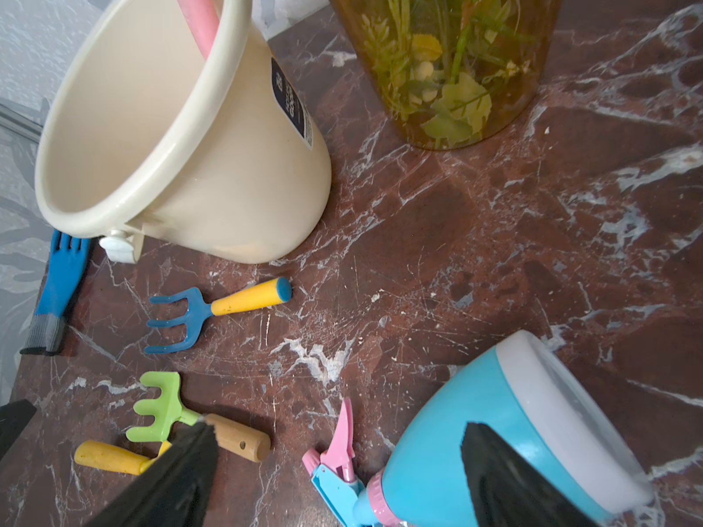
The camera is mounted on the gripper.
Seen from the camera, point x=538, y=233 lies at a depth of 0.24 meters.
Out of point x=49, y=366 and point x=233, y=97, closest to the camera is point x=233, y=97.
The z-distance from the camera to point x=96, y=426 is 0.39 meters.
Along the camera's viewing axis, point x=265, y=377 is 0.31 meters out.
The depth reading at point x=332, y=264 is 0.31 meters.
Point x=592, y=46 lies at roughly 0.26 meters from the camera.
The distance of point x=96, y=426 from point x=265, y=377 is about 0.30 meters.
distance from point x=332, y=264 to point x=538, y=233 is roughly 0.18 meters
